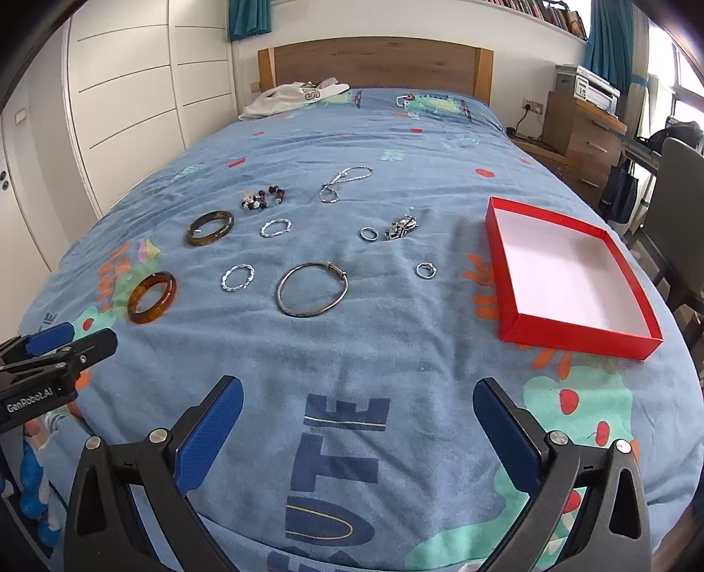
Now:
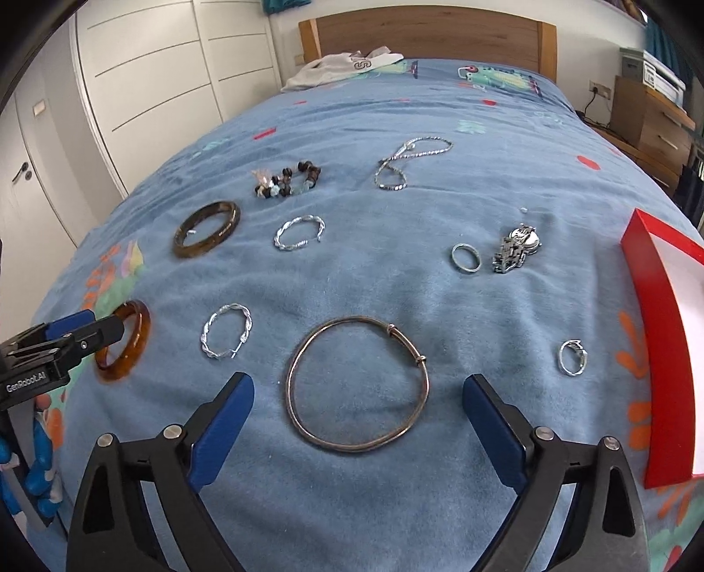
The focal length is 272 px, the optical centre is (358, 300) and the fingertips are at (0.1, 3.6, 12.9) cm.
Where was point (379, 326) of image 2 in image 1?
[323, 265]
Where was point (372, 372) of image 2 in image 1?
[321, 283]
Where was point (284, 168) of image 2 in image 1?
[260, 190]
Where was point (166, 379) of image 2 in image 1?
[198, 306]
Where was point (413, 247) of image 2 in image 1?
[340, 230]
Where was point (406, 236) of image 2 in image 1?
[337, 225]
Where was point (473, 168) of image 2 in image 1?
[384, 185]
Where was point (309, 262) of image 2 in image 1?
[285, 241]
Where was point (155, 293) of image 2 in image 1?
[178, 267]
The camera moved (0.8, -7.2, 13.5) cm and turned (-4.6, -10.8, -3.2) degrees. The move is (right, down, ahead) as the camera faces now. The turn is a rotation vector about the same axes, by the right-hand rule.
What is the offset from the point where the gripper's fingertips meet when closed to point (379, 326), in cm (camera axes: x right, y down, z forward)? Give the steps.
In image 1: (323, 265)
Lens distortion: small
With the camera's turn undone = (323, 265) rotated by (4.6, 10.8, 3.2) degrees = (377, 242)
Disparity in y = 242 - 326 = -84 px
Pixels from centre = 242 - 300 = -58 px
Depth = (focal length * move down - pixels from centre * move ahead) / disparity = (272 * (-7.2) - (-58) * 13.5) / (-84) = (-1958.4 - (-783)) / (-84) = -1175.4 / (-84) = 14.0 cm
Right of the camera = (x - centre x) * depth / focal length = (379 - 358) * 14.0 / 272 = 1.1 cm
Down from the camera = (y - centre y) * depth / focal length = (326 - 300) * 14.0 / 272 = 1.3 cm
Offset = (right, down, depth) - fingertips = (1.1, 1.3, 14.0) - (0.1, 3.6, 12.9) = (1.0, -2.3, 1.1) cm
Would closing now pinch that exact spot? no
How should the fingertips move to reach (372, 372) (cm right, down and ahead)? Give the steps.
In image 1: (321, 283)
Lens distortion: small
With the camera's turn undone = (321, 283) rotated by (4.6, 10.8, 3.2) degrees = (374, 260)
Disparity in y = 260 - 372 = -112 px
Pixels from centre = 260 - 300 = -40 px
Depth = (focal length * move down - pixels from centre * move ahead) / disparity = (272 * (-7.2) - (-40) * 13.5) / (-112) = (-1958.4 - (-540)) / (-112) = -1418.4 / (-112) = 12.7 cm
Right of the camera = (x - centre x) * depth / focal length = (372 - 358) * 12.7 / 272 = 0.7 cm
Down from the camera = (y - centre y) * depth / focal length = (372 - 300) * 12.7 / 272 = 3.4 cm
Offset = (right, down, depth) - fingertips = (0.7, 3.4, 12.7) - (0.1, 3.6, 12.9) = (0.6, -0.2, -0.2) cm
Would closing now pinch that exact spot? yes
